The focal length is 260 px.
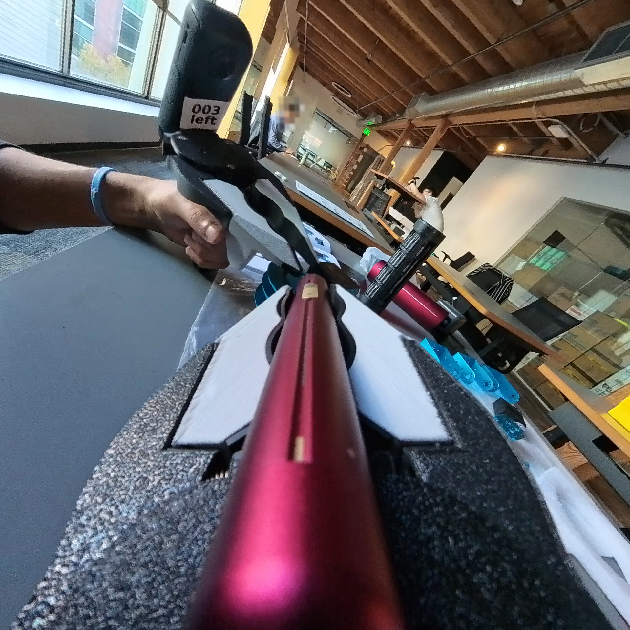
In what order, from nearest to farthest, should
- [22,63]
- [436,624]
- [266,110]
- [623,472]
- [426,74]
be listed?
1. [436,624]
2. [623,472]
3. [266,110]
4. [22,63]
5. [426,74]

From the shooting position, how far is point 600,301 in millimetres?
3447

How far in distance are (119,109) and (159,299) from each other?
3070 mm

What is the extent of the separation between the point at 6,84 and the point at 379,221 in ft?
10.391

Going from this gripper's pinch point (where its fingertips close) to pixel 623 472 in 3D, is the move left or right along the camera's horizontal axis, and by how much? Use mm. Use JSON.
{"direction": "right", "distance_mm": 1023}

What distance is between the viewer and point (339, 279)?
0.235m

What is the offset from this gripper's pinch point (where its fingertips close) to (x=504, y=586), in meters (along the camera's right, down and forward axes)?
(0.029, 0.056, -0.113)

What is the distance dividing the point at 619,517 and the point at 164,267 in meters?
3.439

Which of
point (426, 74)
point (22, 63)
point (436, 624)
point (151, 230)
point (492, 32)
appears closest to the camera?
point (436, 624)

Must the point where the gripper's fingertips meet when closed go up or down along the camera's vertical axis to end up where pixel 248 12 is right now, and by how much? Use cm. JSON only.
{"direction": "up", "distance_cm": 389.6}

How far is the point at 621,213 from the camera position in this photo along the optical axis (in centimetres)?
358.2

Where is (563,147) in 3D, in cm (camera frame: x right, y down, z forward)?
(441.6, -297.6, 469.6)

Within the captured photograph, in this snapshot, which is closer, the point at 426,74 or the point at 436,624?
the point at 436,624

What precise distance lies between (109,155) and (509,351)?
11.809ft

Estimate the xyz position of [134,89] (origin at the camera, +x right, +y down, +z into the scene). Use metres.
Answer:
(-1.890, -2.361, 2.766)

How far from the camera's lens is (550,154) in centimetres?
491.1

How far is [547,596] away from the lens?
0.039m

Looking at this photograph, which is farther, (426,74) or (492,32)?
(426,74)

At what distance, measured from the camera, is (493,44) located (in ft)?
11.563

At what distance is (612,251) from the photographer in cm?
354.4

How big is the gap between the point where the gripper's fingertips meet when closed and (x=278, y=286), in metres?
0.081

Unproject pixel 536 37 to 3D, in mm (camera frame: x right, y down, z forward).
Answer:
(2860, -3590, 3416)

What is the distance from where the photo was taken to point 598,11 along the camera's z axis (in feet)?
8.310

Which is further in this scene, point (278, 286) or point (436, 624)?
point (278, 286)

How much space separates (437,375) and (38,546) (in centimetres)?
17.1

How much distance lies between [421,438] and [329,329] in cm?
4.1

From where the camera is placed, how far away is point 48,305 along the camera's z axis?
187 millimetres
